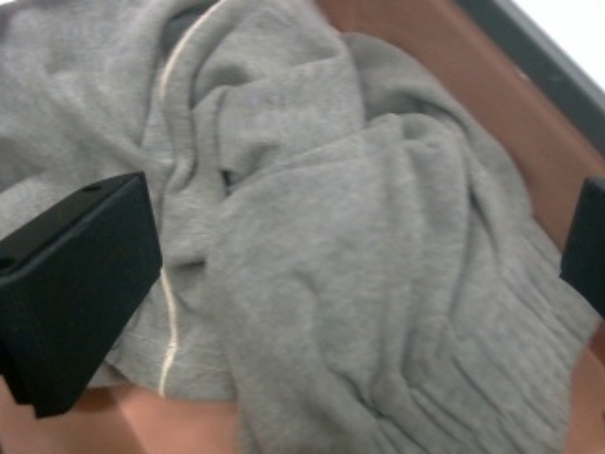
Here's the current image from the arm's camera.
depth reading for the garment at column 356, row 284: 0.127 m
estimated 3D distance, the surface at column 70, row 282 to the garment at column 356, row 284: 0.081 m
farther-by the surface at column 171, row 76 vs the surface at column 70, row 282: 0.083 m
true distance the surface at column 551, row 163 to the surface at column 171, row 76: 0.133 m
the surface at column 551, row 163 distance from viewpoint: 0.125 m
